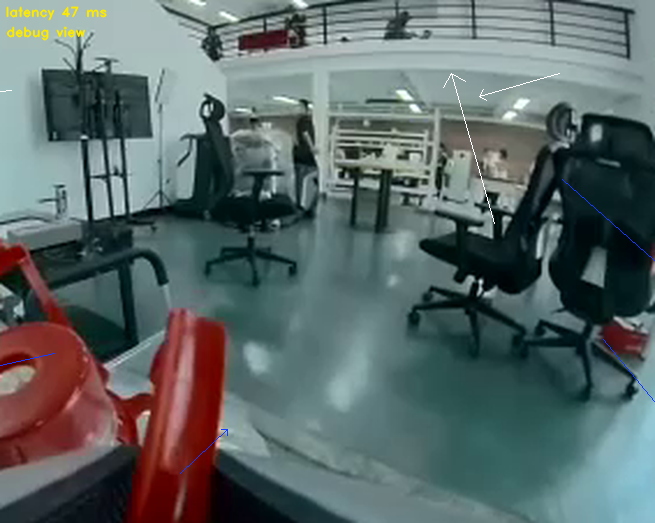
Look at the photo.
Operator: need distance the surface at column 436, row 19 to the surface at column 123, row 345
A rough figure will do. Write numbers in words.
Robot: six hundred ninety-two centimetres
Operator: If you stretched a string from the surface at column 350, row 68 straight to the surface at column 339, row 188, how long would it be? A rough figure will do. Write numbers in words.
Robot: two hundred eighteen centimetres
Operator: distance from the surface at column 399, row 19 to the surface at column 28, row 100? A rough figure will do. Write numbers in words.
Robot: six hundred one centimetres
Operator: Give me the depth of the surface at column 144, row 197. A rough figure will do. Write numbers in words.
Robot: three hundred sixty-eight centimetres
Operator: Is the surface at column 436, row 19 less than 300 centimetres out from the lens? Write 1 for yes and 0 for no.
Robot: 0
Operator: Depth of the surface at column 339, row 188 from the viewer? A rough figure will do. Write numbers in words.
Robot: six hundred ninety-five centimetres
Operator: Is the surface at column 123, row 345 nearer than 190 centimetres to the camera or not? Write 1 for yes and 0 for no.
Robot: 1
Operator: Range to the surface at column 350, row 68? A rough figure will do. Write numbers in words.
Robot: six hundred twelve centimetres
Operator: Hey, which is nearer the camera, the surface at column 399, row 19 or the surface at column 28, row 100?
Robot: the surface at column 28, row 100
